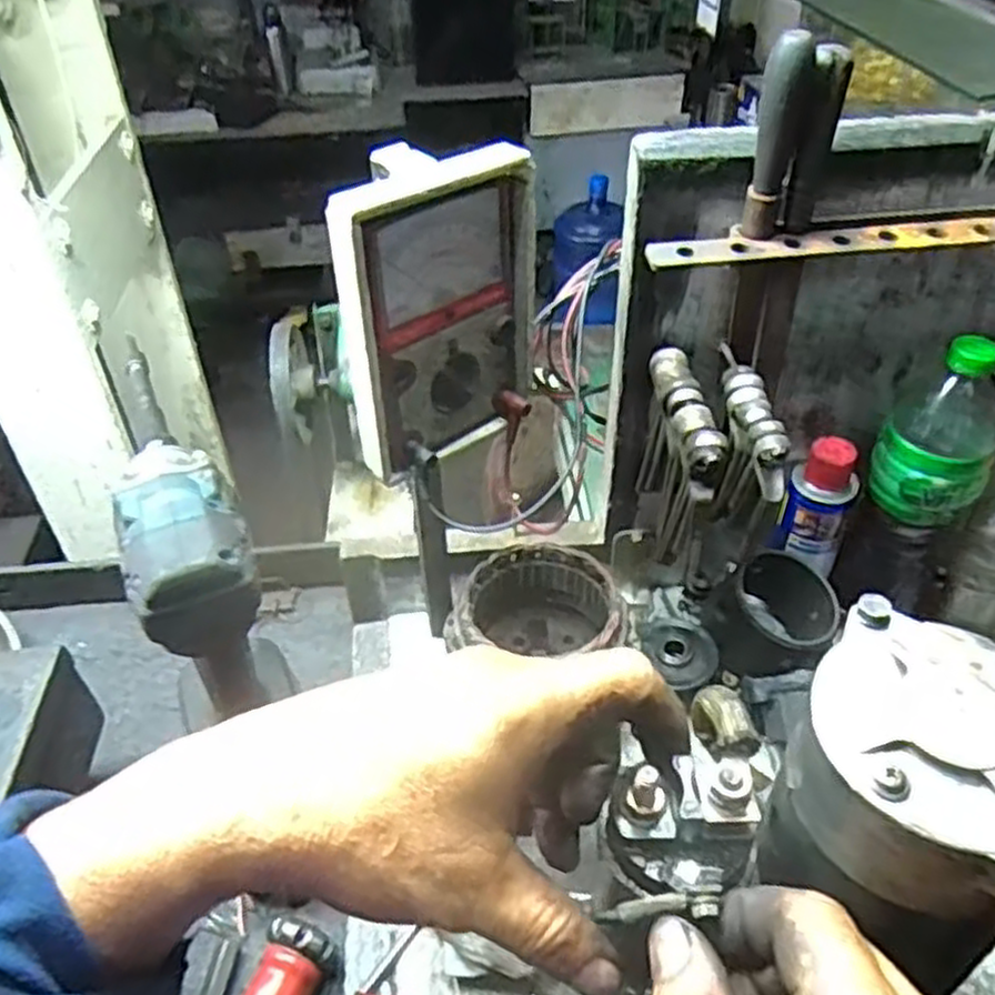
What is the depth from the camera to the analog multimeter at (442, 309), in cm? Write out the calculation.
Edges: (389, 143), (389, 478)
Physical size across the view ≈ 20.0 cm
Apparent size = 478 - 143 = 335 px
Focal length ≈ 850 px
Distance = focal length * physical size / apparent size = 850 * 20.0 / 335 = 50.7 cm
